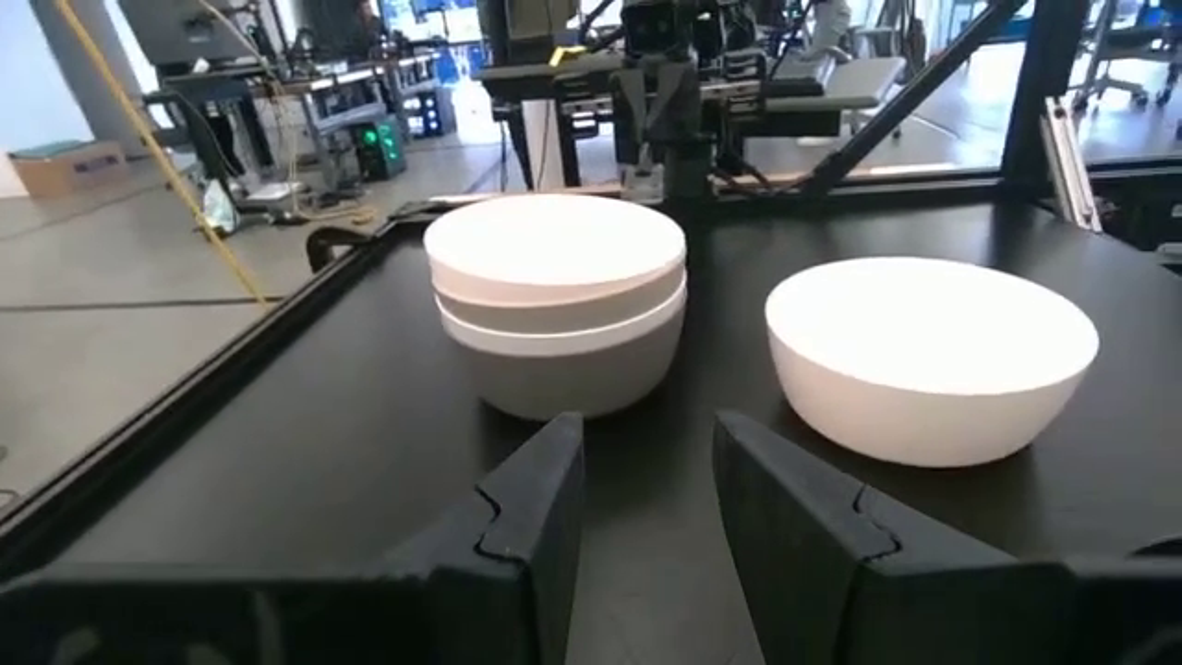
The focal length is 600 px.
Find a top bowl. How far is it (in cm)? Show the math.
Location: (536, 248)
Opposite edges: (425, 249), (684, 249)
Span in the image = 684 − 425 = 259 px
True span ≈ 14.7 cm
Depth = focal length × true span ÷ span in the image = 600 × 14.7 ÷ 259 = 34.1 cm
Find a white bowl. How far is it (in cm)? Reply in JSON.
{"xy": [933, 353], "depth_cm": 37.5}
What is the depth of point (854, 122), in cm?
99.9
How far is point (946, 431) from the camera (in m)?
0.272
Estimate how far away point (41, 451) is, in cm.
195.7
